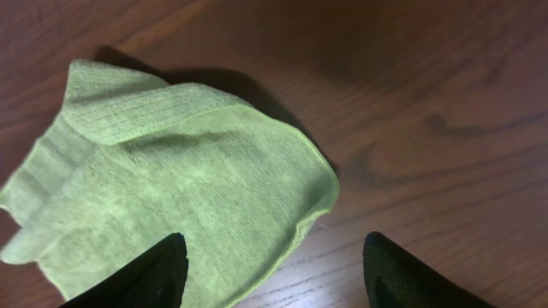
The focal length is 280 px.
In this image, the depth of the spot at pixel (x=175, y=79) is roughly 27 centimeters.
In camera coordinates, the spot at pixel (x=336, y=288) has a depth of 25 centimeters.
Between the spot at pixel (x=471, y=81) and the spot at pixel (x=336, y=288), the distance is 21 centimeters.
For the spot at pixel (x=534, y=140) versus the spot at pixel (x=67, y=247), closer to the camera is the spot at pixel (x=534, y=140).
